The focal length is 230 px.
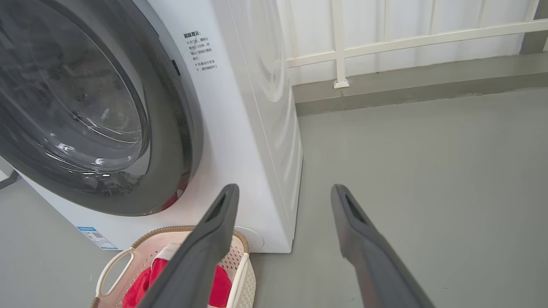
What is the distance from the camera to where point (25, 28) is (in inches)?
13.26

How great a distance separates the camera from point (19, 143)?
1.511 ft

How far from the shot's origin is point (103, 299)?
1.464 ft

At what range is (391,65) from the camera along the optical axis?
1283mm

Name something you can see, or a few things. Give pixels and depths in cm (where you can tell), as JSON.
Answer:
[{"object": "low grey kerb", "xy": [424, 85], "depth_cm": 107.4}, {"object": "dark grey post", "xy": [541, 16]}]

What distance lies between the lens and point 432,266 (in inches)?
19.01

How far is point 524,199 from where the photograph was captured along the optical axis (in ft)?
1.85

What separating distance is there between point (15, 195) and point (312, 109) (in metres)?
1.74

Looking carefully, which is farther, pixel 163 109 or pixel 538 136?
pixel 538 136

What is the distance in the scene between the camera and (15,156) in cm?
46.5

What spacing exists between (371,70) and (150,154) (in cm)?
127.9

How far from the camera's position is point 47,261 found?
2.526 ft

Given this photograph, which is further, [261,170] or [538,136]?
[538,136]

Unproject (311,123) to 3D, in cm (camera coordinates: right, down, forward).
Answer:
(18.2, -14.9, 116.9)

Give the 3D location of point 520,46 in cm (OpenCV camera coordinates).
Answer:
(121.0, -53.6, 110.7)

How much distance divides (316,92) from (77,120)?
1039mm

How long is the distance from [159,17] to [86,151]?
0.36 metres

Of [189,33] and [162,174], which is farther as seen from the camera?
[162,174]
